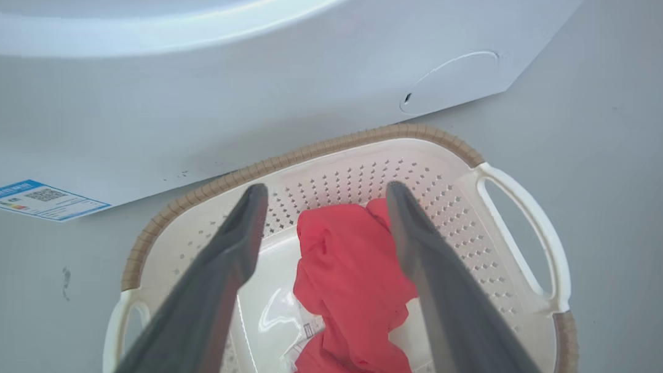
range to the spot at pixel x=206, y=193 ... 0.246 m
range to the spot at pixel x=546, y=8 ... 0.245 m
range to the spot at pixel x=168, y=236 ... 0.251 m
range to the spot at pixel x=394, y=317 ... 0.279 m
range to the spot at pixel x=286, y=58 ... 0.220 m
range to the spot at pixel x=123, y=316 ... 0.211 m
